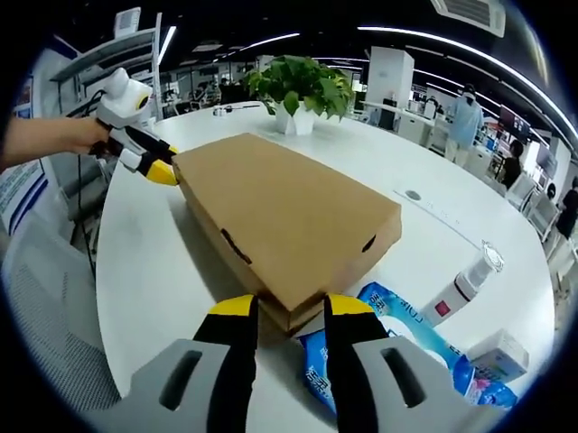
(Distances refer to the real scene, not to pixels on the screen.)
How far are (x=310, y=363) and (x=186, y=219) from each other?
26.8 cm

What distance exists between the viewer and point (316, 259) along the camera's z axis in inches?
4.70

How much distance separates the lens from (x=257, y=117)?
87.5 centimetres

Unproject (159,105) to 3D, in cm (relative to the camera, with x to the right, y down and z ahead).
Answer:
(-140.8, -115.8, 144.9)

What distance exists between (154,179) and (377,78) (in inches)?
225.97

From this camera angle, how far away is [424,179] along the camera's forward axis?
16.97 inches

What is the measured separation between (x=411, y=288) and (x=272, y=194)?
0.206m

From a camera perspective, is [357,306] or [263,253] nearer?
[357,306]

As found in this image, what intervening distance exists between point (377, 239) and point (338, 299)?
6.6 centimetres

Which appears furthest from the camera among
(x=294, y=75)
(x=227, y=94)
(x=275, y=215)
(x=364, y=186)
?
(x=227, y=94)

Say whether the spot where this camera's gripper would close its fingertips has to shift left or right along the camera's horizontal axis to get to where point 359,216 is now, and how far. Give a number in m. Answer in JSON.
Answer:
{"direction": "right", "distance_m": 0.047}

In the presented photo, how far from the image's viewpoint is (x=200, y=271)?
207 mm

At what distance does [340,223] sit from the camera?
145 millimetres

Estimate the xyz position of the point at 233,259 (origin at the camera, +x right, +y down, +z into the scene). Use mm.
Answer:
(-43, 35, 137)

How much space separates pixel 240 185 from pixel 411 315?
213mm

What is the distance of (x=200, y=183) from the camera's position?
19.0cm

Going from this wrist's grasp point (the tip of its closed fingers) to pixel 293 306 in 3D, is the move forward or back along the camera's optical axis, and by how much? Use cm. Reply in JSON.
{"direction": "back", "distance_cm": 3.2}

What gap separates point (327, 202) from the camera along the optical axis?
165mm

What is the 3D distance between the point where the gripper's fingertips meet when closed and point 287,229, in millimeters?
47

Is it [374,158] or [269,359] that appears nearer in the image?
[269,359]

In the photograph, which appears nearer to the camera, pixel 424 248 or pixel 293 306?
pixel 293 306

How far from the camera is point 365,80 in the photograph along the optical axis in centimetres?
431.1

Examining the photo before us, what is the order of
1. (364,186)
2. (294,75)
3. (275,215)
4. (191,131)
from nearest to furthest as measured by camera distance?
1. (275,215)
2. (364,186)
3. (294,75)
4. (191,131)

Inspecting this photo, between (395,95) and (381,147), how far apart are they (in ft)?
16.108

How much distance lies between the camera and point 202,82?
4361mm

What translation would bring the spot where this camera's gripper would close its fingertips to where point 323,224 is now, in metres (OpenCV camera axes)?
(0.015, -0.047, 0.017)

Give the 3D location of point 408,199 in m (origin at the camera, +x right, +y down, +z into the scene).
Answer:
(0.252, -0.028, 0.348)
